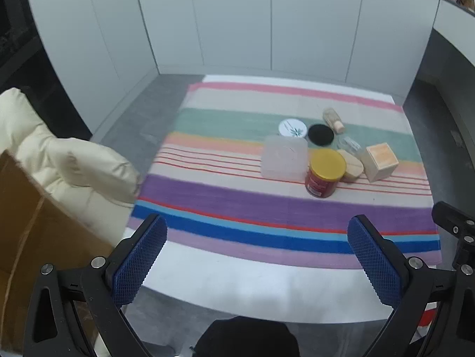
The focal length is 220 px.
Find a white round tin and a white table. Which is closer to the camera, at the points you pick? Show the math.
White round tin: at (292, 128), depth: about 41.8 cm
White table: at (258, 289), depth: about 25.6 cm
Comparison: 25.6 < 41.8
Closer: white table
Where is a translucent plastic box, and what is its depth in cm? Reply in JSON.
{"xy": [284, 157], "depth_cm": 36.4}
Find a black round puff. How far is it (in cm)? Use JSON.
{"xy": [321, 135], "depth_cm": 41.8}
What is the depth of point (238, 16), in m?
1.047
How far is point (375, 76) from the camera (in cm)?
110.0
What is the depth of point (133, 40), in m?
1.129
